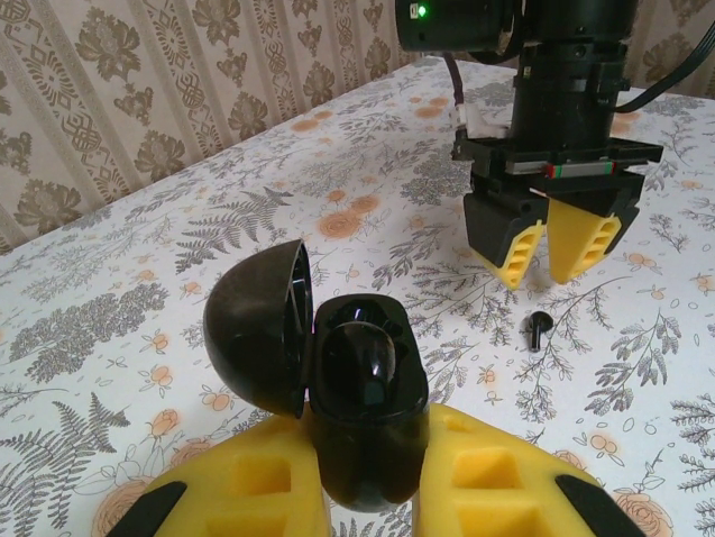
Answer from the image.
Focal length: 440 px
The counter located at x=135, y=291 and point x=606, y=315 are 0.40 m apart.
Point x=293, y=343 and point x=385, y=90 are 0.71 m apart.
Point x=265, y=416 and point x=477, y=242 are 0.18 m apart.
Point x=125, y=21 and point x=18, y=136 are 0.17 m apart.
